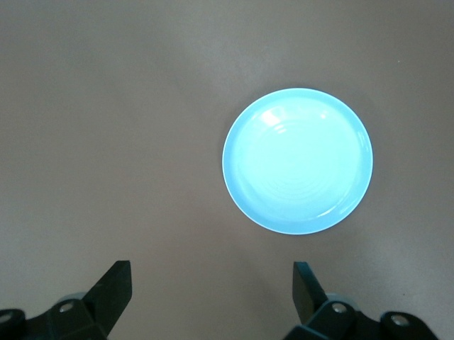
the light blue plate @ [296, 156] observed depth (centimetres): 36.0
side offset from the jaws to the light blue plate (centimetres): right: 9.8
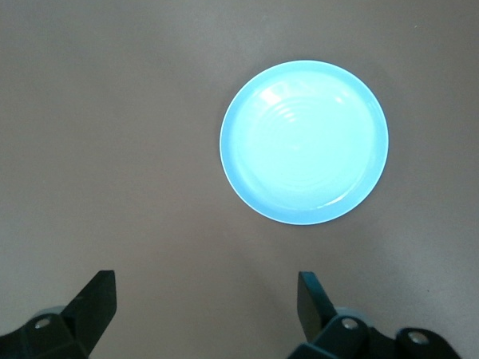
the light blue plate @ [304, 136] observed depth (centimetres): 36.1
side offset from the jaws to the light blue plate (centimetres): right: 10.1
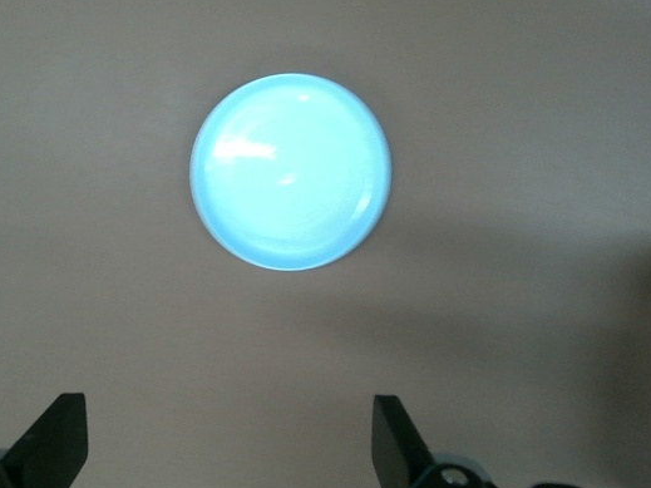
the light blue plate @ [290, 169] observed depth (centimetres): 47.4
side offset from the jaws to the light blue plate (centimetres): right: 3.9
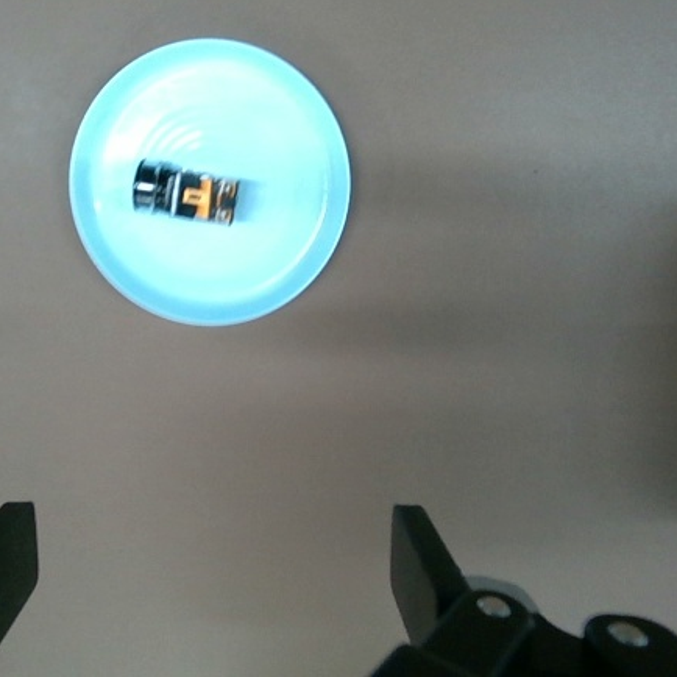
the light blue plate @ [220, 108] observed depth (centimetres): 39.9
